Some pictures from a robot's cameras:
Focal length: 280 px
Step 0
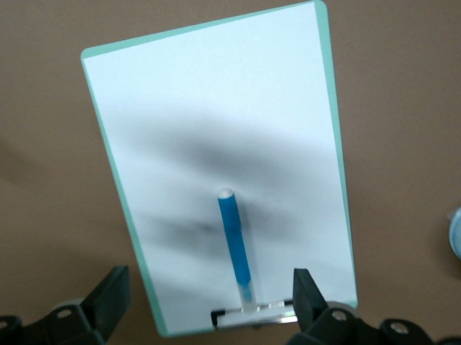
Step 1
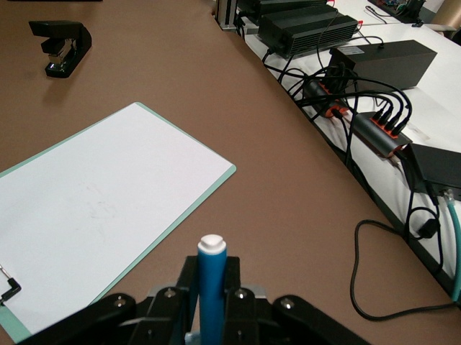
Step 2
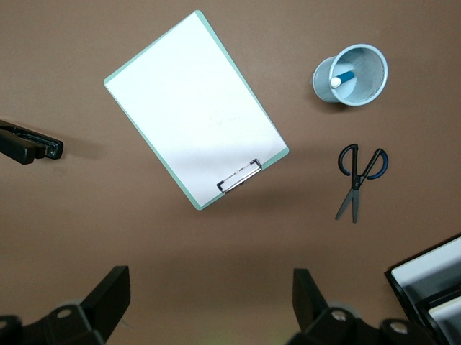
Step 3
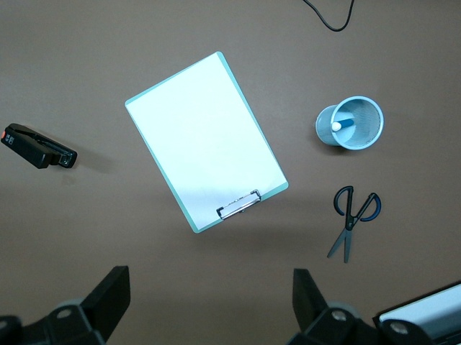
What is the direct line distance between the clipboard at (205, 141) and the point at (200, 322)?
I'd say 395 mm.
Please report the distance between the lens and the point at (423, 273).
It's roughly 588 mm from the lens.
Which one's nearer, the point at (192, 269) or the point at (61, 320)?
The point at (61, 320).
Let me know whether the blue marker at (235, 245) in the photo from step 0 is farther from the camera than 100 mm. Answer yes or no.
yes
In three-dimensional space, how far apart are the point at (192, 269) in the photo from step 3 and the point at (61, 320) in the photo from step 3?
Around 521 mm.
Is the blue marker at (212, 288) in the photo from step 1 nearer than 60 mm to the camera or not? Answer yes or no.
no
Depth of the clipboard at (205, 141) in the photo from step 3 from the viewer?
Roughly 570 mm from the viewpoint.
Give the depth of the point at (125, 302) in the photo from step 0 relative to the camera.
Somewhere near 145 mm.
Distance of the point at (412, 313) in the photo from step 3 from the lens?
The depth is 574 mm.
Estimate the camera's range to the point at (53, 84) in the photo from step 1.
It's 488 mm away.
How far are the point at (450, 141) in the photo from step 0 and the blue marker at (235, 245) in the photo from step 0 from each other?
Best guess: 227 mm.
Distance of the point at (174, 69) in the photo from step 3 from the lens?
I'd estimate 559 mm.
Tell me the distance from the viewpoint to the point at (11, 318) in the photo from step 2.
Depth: 106 mm.
